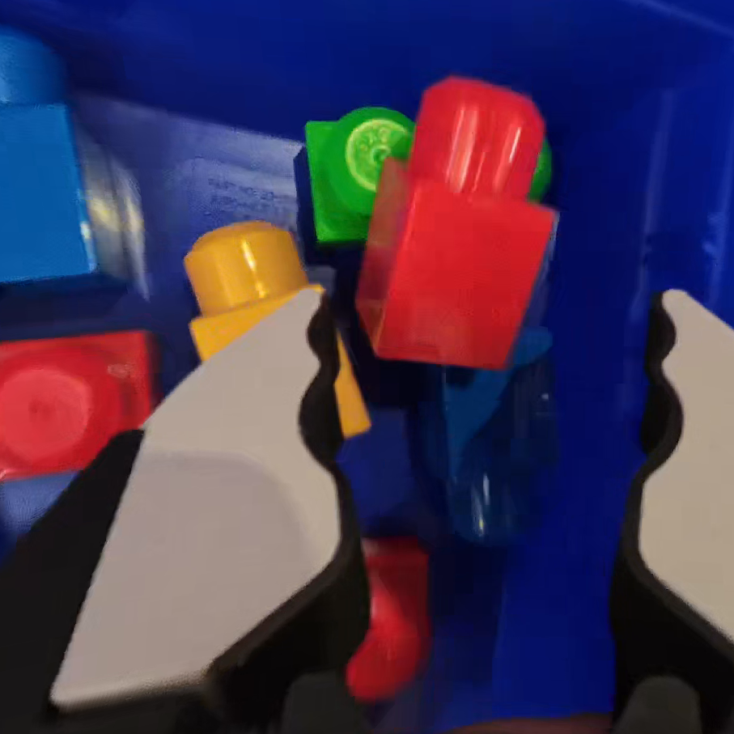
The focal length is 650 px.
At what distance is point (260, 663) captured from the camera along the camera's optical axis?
0.069 metres

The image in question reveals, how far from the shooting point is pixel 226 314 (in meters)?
0.160

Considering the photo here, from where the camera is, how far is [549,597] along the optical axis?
176mm

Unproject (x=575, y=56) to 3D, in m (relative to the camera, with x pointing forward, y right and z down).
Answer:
(0.149, 0.052, -0.076)

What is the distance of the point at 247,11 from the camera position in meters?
0.161

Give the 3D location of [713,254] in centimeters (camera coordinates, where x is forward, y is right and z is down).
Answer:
(12.9, 7.6, -2.5)

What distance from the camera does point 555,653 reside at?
0.170 m

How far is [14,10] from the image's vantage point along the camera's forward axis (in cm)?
18.0

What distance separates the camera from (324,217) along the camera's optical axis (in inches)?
6.80

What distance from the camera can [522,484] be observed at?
0.570 feet

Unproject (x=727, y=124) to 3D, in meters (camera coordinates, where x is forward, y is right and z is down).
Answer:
(0.129, 0.081, -0.054)

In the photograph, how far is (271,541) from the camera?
0.078 metres
